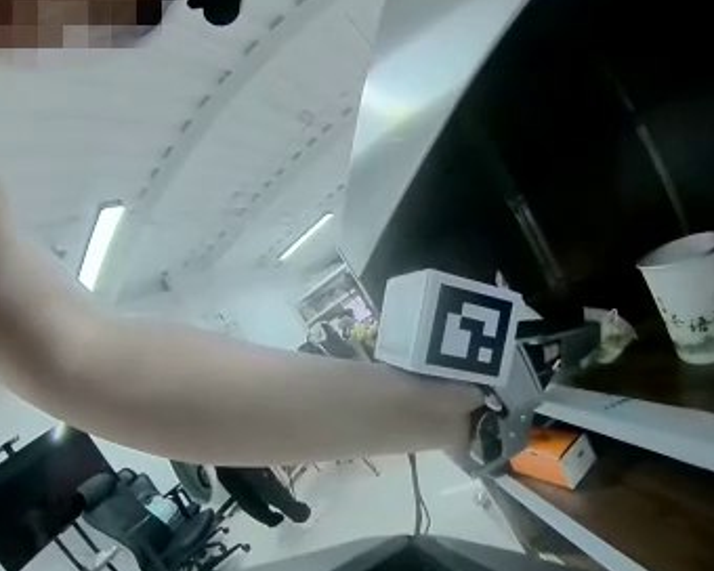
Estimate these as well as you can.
**Question:** Is pixel <595, 496> more distant from the camera than 20 cm? Reply YES or NO.
**Answer:** YES.

**Question:** Estimate the distance from the camera to the office chair at <145, 519>. (Unit: centimetres) Answer in a sentence.
**Answer:** The camera sees the office chair at <145, 519> at a depth of 170.2 cm.

**Question:** what is distance between the office chair at <145, 519> and the orange box at <549, 454>
(Unit: centimetres) Answer in a sentence.
**Answer:** The straight-line distance between the office chair at <145, 519> and the orange box at <549, 454> is 260.2 cm.

